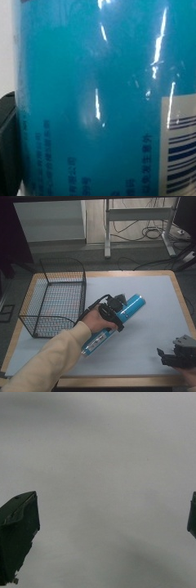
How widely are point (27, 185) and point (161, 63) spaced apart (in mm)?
55

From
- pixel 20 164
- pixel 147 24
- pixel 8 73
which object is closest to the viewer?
pixel 147 24

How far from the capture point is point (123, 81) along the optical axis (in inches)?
2.44

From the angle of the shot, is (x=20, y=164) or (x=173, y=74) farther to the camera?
(x=20, y=164)

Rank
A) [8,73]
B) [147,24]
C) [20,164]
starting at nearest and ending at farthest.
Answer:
[147,24] < [20,164] < [8,73]

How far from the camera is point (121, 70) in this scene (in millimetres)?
62

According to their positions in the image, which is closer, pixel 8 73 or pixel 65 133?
pixel 65 133

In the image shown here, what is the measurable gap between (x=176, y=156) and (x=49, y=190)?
37 mm

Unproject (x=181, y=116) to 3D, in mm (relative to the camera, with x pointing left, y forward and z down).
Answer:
(-23, 67, 5)

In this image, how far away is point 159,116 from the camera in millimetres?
65

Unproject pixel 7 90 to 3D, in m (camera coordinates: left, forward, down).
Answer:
(0.069, 0.186, -0.005)

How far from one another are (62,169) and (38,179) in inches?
0.42

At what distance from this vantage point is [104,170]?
0.212 feet

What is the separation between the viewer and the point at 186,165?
71 mm

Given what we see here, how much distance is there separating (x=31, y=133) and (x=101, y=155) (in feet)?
0.074

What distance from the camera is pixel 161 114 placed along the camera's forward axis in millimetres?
65

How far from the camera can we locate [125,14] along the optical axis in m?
0.060

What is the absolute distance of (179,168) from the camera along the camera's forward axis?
0.070 meters

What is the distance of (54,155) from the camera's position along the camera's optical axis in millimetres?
68

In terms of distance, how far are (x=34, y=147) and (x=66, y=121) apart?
0.015m

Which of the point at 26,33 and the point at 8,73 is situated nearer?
the point at 26,33

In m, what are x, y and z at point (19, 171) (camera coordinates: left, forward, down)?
(0.028, 0.085, 0.026)
